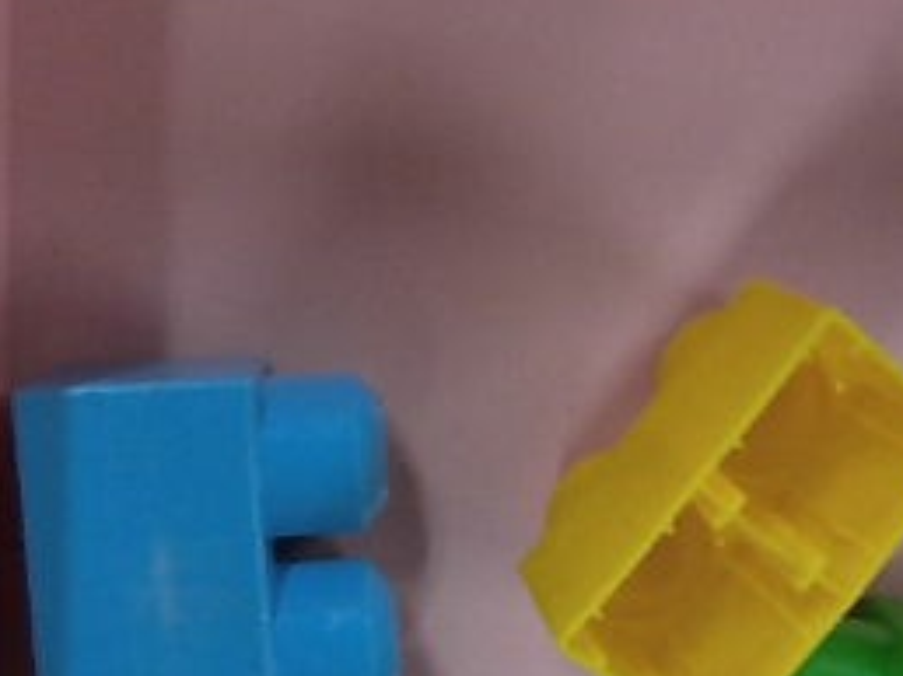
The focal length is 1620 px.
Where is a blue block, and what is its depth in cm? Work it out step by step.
Pixel: (183, 642)
Opposite edges: (39, 672), (395, 646)
Size in pixels = √((395 - 39)² + (672 - 646)²) = 357 px
Real size ≈ 5.9 cm
Depth = focal length · real size / size in pixels = 1620 · 5.9 / 357 = 26.8 cm
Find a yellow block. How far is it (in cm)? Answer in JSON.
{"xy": [705, 548], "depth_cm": 27.3}
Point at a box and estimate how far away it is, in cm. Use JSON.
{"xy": [411, 5], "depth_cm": 29.4}
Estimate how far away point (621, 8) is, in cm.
29.7
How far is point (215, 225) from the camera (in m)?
0.296
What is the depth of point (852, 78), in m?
0.300
